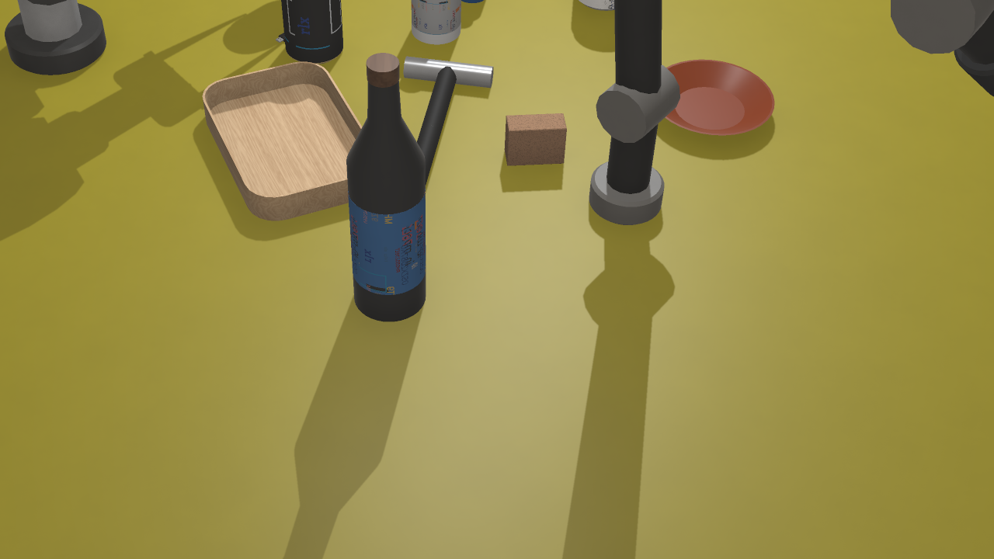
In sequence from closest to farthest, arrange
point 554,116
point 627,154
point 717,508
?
point 717,508 → point 627,154 → point 554,116

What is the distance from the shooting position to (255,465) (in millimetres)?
1283

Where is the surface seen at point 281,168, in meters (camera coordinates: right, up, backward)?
(-0.250, 0.129, -1.586)

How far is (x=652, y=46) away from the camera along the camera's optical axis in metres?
1.399

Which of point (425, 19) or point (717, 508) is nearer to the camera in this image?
point (717, 508)

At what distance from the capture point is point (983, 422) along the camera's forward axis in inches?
53.16

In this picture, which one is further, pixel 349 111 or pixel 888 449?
pixel 349 111

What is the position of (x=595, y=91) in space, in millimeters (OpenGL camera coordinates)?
(124, 237, -1718)

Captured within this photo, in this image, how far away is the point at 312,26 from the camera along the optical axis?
66.64 inches

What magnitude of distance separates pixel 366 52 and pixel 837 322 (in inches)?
27.72

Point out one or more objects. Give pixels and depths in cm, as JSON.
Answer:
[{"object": "box", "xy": [535, 139], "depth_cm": 158.3}, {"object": "bottle", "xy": [387, 203], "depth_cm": 130.6}]

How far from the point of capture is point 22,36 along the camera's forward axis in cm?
170.1

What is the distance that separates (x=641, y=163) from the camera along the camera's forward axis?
149.7 cm

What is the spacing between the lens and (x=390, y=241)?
4.402ft

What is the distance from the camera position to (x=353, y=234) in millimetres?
1360

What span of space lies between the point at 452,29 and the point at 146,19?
0.405m

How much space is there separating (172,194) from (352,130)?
227 mm

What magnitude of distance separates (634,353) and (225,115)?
1.968ft
